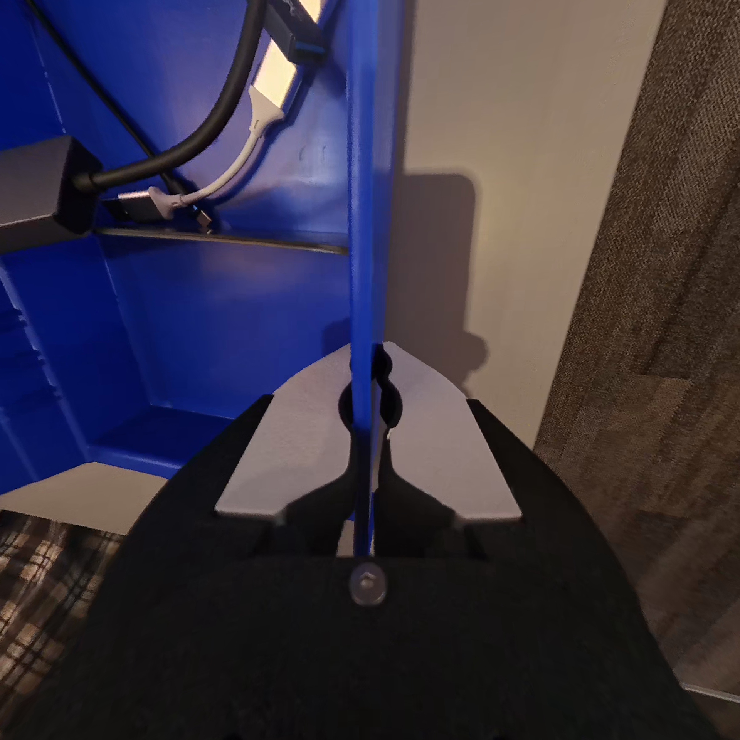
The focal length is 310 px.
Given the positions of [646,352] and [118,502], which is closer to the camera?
[118,502]

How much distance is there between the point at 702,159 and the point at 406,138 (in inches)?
36.41

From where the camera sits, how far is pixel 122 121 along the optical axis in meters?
0.159

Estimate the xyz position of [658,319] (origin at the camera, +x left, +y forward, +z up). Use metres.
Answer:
(-0.750, 0.806, 0.131)

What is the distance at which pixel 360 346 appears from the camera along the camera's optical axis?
88 mm

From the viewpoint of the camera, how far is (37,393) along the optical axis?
0.178 meters

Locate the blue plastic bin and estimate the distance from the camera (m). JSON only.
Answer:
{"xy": [362, 240], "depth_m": 0.074}

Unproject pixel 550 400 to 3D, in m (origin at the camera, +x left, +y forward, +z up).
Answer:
(-0.556, 0.957, -0.094)

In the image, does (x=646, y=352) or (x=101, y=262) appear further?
(x=646, y=352)

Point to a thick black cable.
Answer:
(224,116)

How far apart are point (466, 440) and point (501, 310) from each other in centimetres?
11.4

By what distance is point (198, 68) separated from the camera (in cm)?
14.6

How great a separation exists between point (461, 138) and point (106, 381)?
0.258 m

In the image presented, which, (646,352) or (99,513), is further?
(646,352)

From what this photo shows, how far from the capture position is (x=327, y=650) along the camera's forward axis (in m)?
0.042

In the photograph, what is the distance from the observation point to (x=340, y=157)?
0.149m

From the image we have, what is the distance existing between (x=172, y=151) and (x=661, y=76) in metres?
0.971

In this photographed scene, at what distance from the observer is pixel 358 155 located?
0.065 meters

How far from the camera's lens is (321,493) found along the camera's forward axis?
0.067 meters
